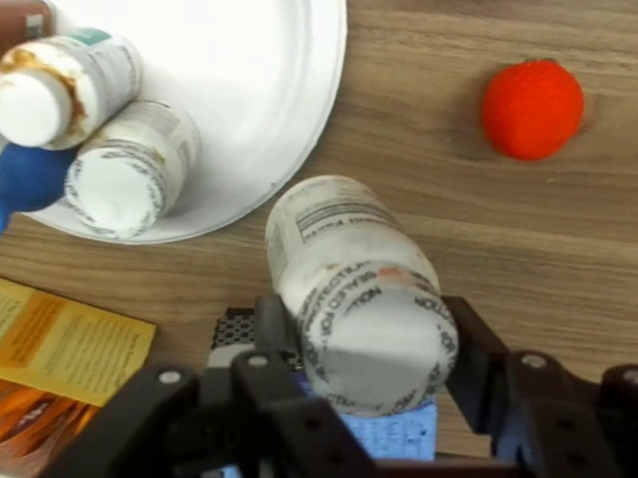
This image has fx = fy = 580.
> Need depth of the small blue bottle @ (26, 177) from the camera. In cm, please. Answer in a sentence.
The picture puts the small blue bottle @ (26, 177) at a depth of 22.1 centimeters.
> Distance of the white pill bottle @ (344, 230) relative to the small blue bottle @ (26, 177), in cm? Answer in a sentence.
From the small blue bottle @ (26, 177) to the white pill bottle @ (344, 230) it is 13.8 centimeters.
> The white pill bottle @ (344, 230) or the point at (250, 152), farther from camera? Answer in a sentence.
Comparing how far the white pill bottle @ (344, 230) and the point at (250, 152) are from the camera, the farther is the point at (250, 152).
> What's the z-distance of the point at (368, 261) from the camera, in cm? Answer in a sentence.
From where the picture was taken, the point at (368, 261) is about 15.1 centimeters away.
